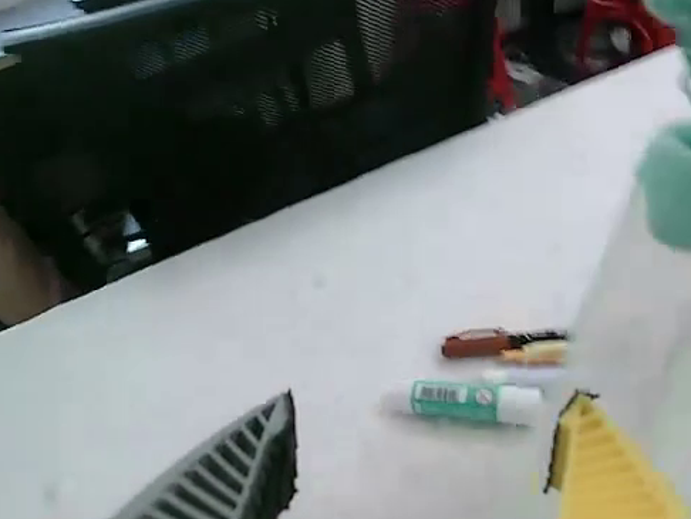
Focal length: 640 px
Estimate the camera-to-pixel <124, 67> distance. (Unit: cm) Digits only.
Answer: 56.0
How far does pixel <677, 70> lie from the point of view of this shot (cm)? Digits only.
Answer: 58.0
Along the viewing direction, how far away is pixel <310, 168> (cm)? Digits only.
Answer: 69.2
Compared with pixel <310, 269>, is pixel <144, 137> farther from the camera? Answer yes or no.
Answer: Yes.
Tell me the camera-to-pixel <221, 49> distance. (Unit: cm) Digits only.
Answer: 57.1
